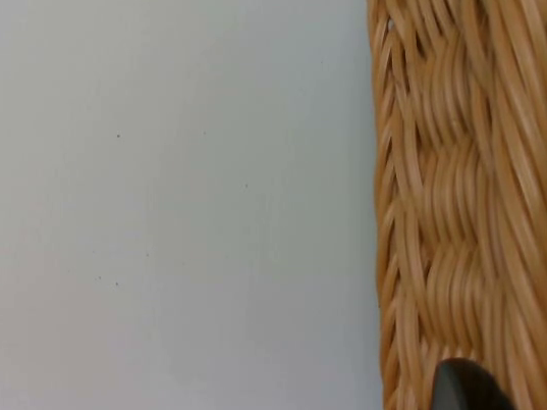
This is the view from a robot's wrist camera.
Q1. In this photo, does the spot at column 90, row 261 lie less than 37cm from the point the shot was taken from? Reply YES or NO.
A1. YES

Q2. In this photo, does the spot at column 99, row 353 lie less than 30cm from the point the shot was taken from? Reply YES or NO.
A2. YES

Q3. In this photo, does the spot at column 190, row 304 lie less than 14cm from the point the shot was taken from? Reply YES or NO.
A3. NO

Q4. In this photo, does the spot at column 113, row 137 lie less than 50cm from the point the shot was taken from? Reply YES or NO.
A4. YES

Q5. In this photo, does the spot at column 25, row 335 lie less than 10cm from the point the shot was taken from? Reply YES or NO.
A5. NO

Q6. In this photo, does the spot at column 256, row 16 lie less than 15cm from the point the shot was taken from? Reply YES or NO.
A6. NO

